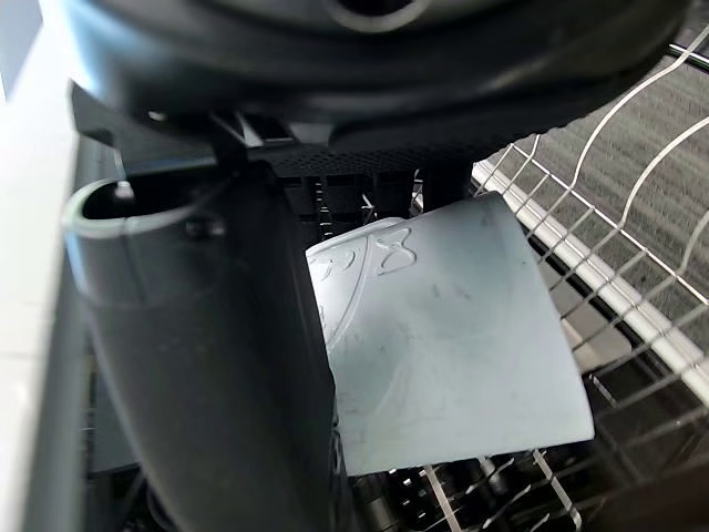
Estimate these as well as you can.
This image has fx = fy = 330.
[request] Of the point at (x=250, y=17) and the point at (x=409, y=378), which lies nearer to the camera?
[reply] the point at (x=250, y=17)
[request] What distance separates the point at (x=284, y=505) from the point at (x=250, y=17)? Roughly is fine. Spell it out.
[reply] seventy-four millimetres
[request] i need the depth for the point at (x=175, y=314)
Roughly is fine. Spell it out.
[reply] forty-five millimetres
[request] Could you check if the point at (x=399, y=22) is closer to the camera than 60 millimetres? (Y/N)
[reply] Y
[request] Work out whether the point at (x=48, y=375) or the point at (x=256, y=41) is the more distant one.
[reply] the point at (x=48, y=375)
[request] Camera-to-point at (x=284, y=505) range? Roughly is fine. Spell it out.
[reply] fifty-nine millimetres
